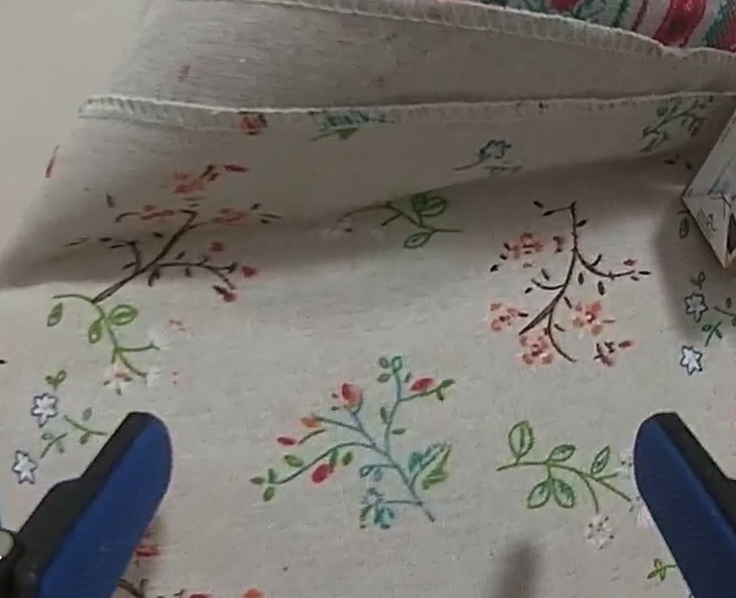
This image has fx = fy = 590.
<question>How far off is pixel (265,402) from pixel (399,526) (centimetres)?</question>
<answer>4.8</answer>
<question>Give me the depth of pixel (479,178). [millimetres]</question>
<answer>161</answer>
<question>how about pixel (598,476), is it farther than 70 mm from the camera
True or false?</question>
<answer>true</answer>
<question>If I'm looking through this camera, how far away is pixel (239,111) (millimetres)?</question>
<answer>126</answer>
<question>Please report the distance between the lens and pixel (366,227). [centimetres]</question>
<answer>17.0</answer>
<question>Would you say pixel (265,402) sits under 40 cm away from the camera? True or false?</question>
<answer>true</answer>
